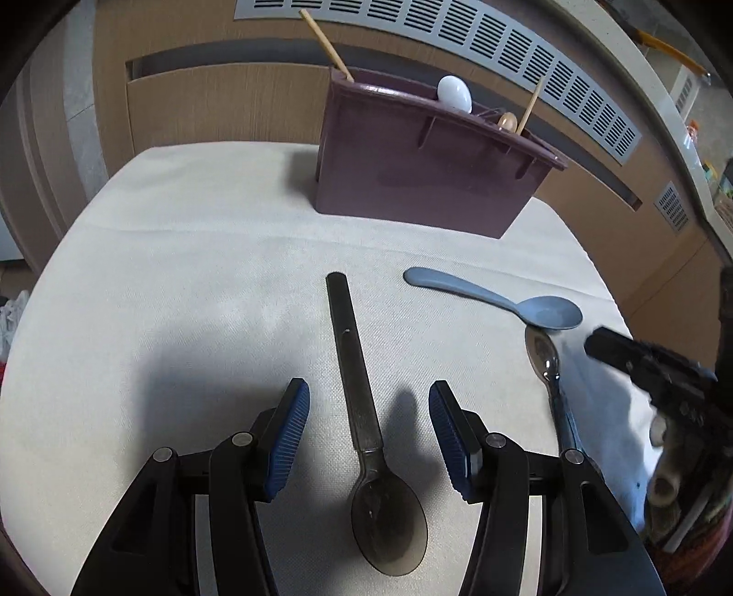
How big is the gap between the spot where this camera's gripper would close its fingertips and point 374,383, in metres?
0.009

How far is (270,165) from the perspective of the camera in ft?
0.744

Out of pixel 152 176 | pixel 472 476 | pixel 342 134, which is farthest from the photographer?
pixel 152 176

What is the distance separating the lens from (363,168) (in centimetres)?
17.3

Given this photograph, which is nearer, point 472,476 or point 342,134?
point 472,476

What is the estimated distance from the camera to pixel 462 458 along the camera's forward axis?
0.235ft

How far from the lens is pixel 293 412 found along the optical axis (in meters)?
0.094

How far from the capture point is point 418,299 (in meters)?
0.178

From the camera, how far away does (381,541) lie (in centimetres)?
8.9

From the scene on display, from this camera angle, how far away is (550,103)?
0.744 ft

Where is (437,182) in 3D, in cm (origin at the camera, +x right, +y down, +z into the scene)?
(5.2, -9.3, 18.8)

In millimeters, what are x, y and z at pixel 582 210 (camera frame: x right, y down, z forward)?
(389, -179, 375)

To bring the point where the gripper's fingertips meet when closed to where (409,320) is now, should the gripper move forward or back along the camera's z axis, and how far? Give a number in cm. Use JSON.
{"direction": "forward", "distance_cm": 3.6}

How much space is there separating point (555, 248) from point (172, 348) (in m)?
0.384

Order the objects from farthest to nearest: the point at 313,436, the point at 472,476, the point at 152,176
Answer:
1. the point at 152,176
2. the point at 313,436
3. the point at 472,476

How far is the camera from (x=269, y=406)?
0.119 meters

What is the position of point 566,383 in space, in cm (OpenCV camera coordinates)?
(15.3, 5.7, 17.2)

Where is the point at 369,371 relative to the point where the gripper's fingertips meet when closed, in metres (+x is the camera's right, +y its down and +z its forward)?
(0.001, -0.003, 0.011)

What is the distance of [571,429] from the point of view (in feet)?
0.477

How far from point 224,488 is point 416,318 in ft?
0.455

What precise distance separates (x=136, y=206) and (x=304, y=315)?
17.8cm

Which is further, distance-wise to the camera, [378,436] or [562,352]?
[562,352]

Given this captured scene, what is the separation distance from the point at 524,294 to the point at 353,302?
0.151m

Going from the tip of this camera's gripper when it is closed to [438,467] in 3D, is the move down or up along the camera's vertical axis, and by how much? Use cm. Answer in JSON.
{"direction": "down", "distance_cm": 4.3}

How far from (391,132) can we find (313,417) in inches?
6.57

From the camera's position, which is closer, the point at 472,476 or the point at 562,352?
the point at 472,476

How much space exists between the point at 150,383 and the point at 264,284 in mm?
85
